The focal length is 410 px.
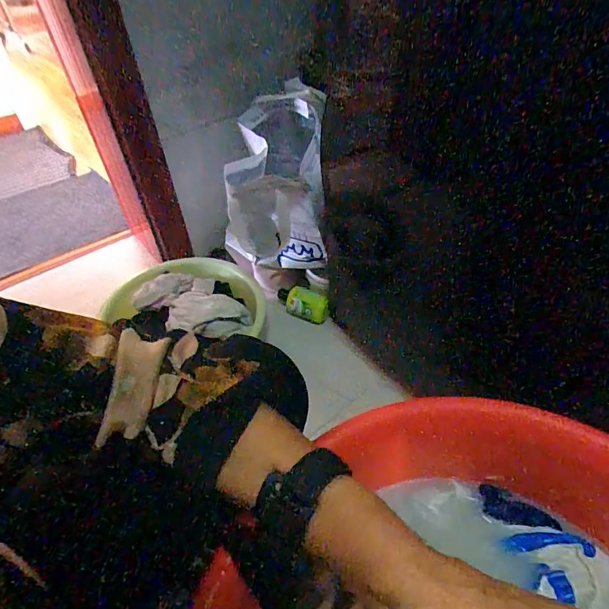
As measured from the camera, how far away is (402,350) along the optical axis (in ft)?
3.354

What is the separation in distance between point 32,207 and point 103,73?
3.742 feet

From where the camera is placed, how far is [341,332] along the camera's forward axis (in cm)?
110.0

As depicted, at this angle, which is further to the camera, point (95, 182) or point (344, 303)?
point (95, 182)

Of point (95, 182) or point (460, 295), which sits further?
point (95, 182)

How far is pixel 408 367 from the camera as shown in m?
1.041

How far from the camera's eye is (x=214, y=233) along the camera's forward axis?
1.045 metres

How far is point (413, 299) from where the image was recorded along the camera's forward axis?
0.939 m

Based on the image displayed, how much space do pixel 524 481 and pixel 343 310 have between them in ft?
2.130

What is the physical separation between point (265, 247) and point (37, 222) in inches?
49.79

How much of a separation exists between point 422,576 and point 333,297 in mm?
849

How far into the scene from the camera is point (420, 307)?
94.5 cm

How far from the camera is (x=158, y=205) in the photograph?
1086mm

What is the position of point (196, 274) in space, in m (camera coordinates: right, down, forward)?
(-0.280, -0.077, 1.068)

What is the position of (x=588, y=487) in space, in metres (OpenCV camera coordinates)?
(0.285, 0.184, 0.413)

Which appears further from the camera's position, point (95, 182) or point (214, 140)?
point (95, 182)

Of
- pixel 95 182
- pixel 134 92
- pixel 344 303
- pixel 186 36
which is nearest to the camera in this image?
pixel 186 36

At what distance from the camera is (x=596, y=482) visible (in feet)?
1.342

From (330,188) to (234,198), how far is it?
22.7 centimetres

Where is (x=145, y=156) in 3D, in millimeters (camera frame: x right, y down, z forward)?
(-374, -348, 972)

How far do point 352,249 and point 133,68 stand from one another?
22.85 inches

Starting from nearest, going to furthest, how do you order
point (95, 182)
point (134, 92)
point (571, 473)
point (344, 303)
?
point (571, 473), point (134, 92), point (344, 303), point (95, 182)

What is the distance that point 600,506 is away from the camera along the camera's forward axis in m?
0.410
